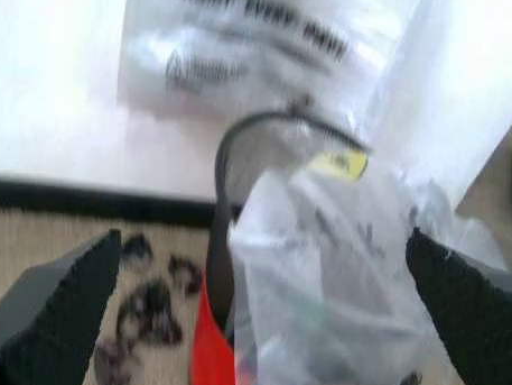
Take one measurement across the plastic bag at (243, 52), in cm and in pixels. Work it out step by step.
Physical size ≈ 30.4 cm
Endpoints: (122, 52), (396, 52)
Size in the image = 396 − 122 = 274 px
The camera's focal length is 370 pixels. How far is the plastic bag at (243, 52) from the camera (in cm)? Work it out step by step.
Distance = focal length × physical size ÷ size in the image = 370 × 30.4 ÷ 274 = 41.1 cm
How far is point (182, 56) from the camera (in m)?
0.40
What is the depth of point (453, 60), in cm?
55.3
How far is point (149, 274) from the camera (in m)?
0.57
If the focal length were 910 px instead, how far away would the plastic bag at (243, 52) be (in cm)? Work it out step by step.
Distance = focal length × physical size ÷ size in the image = 910 × 30.4 ÷ 274 = 101.0 cm
